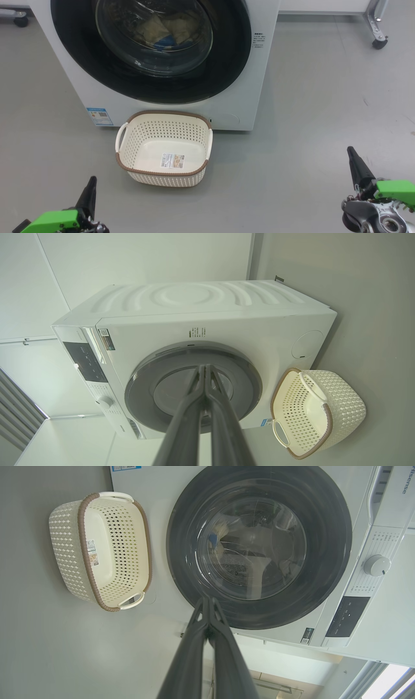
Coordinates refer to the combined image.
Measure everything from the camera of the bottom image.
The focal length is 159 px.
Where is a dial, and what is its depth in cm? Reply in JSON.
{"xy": [376, 565], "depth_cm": 37.9}
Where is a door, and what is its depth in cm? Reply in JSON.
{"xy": [327, 563], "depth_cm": 39.2}
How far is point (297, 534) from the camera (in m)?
0.426
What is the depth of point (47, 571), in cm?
37.6
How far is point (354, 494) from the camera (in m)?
0.343
